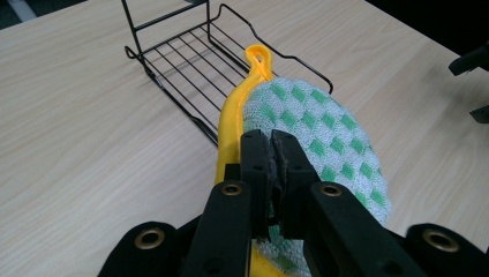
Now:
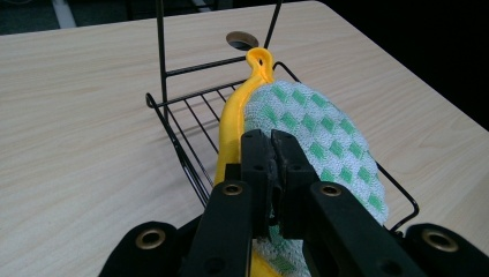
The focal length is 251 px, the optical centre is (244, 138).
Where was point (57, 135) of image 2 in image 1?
[68, 95]
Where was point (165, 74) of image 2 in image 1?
[134, 29]
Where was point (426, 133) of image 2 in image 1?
[359, 40]
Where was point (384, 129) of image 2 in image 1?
[323, 43]
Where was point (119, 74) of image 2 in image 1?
[100, 43]
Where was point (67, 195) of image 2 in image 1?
[90, 131]
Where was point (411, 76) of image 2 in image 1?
out of view
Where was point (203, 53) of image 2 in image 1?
[164, 12]
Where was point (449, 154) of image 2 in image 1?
[378, 52]
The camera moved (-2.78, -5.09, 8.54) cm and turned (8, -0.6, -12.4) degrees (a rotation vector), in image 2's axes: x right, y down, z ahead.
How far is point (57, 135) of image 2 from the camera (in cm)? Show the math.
Match in image 1: (68, 95)
Lens distortion: small
With the camera's turn undone = (68, 95) rotated by (-8, 0.6, 12.4) degrees = (85, 95)
Disparity in y = 95 − 135 = -40 px
Pixels from centre = 95 − 138 = -43 px
Depth = (focal length × move down − pixels from centre × move ahead) / disparity = (251 × (-5.09) − (-43) × 8.54) / (-40) = (-1277.59 − (-367.22)) / (-40) = -910.37 / (-40) = 22.8 cm
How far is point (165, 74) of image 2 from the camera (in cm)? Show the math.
Match in image 1: (134, 29)
Lens distortion: small
With the camera's turn undone = (134, 29) rotated by (-8, 0.6, 12.4) degrees = (164, 49)
Disparity in y = 49 − 74 = -25 px
Pixels from centre = 49 − 138 = -89 px
Depth = (focal length × move down − pixels from centre × move ahead) / disparity = (251 × (-5.09) − (-89) × 8.54) / (-25) = (-1277.59 − (-760.06)) / (-25) = -517.53 / (-25) = 20.7 cm
